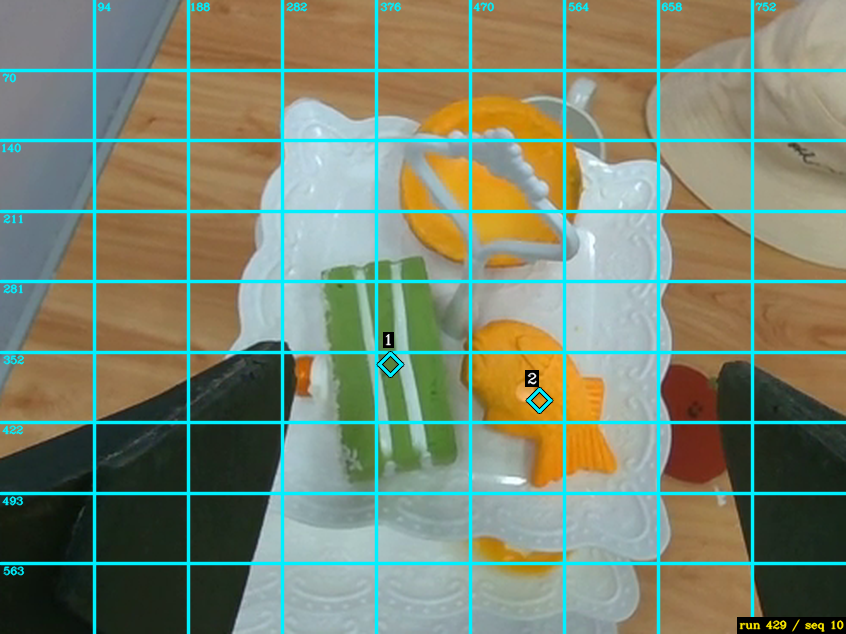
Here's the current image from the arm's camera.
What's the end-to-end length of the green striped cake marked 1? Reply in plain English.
The estimate for the length of the green striped cake marked 1 is 65 mm.
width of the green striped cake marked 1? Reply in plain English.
In reality, the green striped cake marked 1 is 34 mm wide.
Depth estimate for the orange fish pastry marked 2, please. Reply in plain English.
The depth of the orange fish pastry marked 2 is 237 mm.
